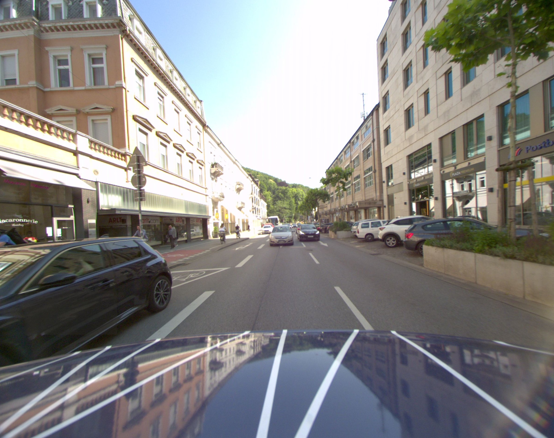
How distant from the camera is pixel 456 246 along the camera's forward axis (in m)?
5.54

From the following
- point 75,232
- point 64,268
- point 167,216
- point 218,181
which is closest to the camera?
point 64,268

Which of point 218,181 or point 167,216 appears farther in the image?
point 218,181

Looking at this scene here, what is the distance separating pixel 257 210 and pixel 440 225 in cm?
6501

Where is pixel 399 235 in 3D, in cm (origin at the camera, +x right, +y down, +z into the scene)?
(648, 87, 1084)

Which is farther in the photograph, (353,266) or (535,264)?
(353,266)

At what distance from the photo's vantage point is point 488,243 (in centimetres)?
463

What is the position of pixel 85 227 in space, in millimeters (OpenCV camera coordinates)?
(-9522, 419, 10924)

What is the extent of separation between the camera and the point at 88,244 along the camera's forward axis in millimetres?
11033

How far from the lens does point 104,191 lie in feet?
41.1

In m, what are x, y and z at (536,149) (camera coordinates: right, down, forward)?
(13.64, -3.60, 10.58)

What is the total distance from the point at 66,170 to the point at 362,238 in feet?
54.8

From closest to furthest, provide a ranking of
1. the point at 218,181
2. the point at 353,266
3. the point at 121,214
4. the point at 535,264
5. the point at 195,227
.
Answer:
the point at 535,264 < the point at 353,266 < the point at 121,214 < the point at 195,227 < the point at 218,181

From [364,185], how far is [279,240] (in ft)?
84.2

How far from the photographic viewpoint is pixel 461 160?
50.6 feet

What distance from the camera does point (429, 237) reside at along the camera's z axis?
311 inches

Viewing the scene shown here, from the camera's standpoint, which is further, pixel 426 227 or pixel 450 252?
pixel 426 227

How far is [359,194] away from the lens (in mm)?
37077

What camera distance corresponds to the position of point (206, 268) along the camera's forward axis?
9131 millimetres

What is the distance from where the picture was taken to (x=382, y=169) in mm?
28750

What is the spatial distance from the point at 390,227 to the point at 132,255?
1151cm

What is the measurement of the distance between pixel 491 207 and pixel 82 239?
77.5 feet

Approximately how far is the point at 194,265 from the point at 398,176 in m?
24.4
